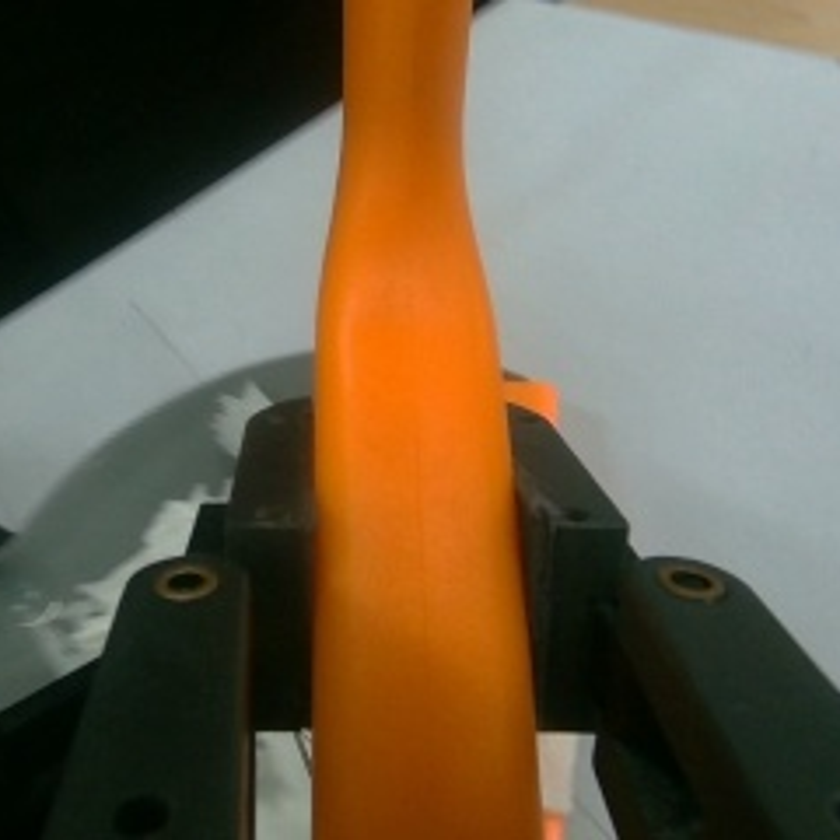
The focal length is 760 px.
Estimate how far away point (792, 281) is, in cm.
25.4
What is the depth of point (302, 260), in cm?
34.3
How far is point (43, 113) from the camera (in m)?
0.881
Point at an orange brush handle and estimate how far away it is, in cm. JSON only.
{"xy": [425, 726], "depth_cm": 7.3}
